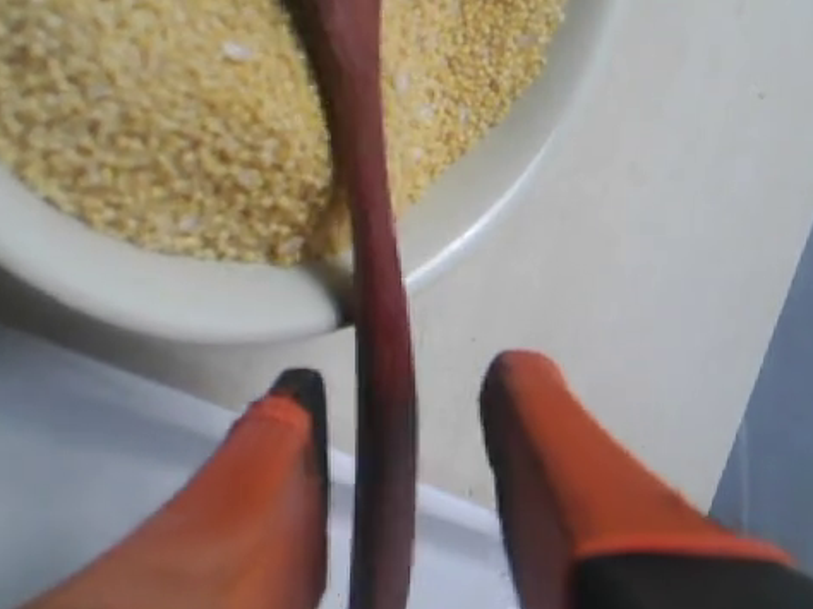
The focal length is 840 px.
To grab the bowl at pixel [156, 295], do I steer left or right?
Left
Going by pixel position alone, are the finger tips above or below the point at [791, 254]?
Below
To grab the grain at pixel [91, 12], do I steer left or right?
Left
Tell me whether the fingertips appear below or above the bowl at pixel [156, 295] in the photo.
Below
